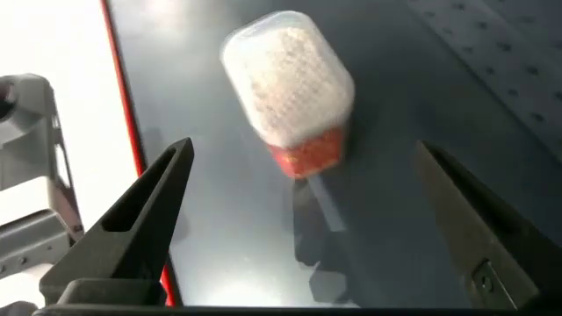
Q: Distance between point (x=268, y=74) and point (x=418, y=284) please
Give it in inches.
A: 6.8 inches
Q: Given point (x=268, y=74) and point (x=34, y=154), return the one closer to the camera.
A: Point (x=268, y=74)
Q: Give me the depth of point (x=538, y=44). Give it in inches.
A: 7.2 inches
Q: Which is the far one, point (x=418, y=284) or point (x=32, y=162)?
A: Point (x=32, y=162)
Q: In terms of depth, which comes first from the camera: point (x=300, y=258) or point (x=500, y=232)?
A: Point (x=500, y=232)
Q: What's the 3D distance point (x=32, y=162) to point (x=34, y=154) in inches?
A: 0.5 inches
